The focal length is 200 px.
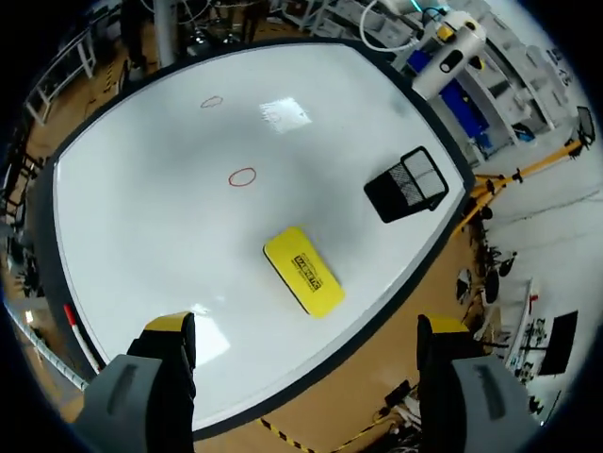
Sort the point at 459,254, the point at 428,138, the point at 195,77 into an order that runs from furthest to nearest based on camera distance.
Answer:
the point at 459,254 > the point at 428,138 > the point at 195,77

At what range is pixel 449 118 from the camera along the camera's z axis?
1.234m

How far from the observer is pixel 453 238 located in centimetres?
151.8

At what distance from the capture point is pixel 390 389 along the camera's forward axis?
1058mm

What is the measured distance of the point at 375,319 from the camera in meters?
0.272

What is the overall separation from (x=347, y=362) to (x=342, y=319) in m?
1.039

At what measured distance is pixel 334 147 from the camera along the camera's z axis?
12.07 inches

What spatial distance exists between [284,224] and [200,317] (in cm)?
16.2

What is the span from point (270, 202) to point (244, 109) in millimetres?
173

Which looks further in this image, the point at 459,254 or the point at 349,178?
the point at 459,254

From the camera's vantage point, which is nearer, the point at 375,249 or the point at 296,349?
the point at 296,349

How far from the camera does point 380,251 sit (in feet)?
0.961

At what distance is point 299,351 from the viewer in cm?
22.9

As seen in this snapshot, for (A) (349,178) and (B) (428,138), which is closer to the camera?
(A) (349,178)

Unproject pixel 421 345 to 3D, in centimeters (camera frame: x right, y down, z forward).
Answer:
(5.5, 5.5, 7.2)

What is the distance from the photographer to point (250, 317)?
220 millimetres

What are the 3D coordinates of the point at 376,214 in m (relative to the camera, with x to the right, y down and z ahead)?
(0.112, -0.026, 0.304)

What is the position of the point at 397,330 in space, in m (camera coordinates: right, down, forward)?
(0.630, 0.692, 1.154)

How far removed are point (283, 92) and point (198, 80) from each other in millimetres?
173

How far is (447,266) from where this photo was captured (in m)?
1.421

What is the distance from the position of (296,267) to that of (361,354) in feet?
3.803

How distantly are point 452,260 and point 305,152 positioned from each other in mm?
1837

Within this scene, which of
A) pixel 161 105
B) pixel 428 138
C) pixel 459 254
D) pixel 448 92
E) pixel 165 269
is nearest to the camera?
pixel 165 269
